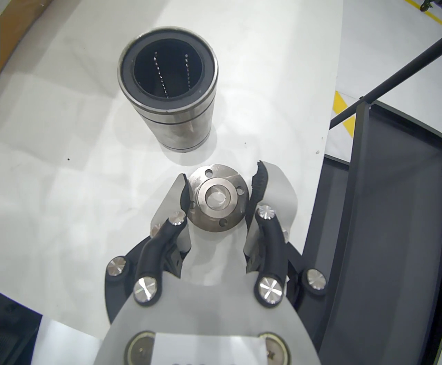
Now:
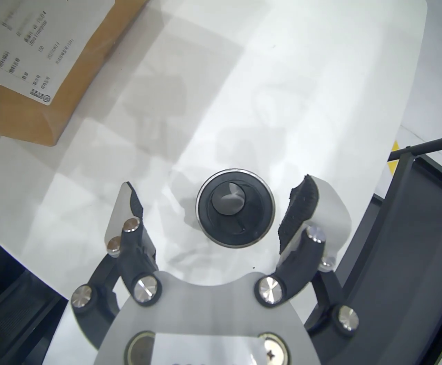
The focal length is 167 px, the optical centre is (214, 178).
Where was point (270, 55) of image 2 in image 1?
out of view
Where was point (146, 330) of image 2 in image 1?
on the gripper
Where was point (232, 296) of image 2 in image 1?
on the gripper
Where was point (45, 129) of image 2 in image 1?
out of view
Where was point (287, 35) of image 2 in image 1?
out of view
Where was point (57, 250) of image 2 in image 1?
out of view
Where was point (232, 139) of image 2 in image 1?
hidden
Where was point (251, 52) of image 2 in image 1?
out of view
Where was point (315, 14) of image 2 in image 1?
out of view
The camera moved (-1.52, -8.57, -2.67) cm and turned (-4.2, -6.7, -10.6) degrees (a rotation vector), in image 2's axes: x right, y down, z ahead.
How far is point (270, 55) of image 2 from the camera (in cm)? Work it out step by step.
Same point in image 1: out of view, so can't triangulate
Depth ≈ 18.0 cm
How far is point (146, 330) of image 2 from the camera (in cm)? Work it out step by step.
Same point in image 1: it moves with the camera, so can't triangulate
Depth ≈ 4.9 cm
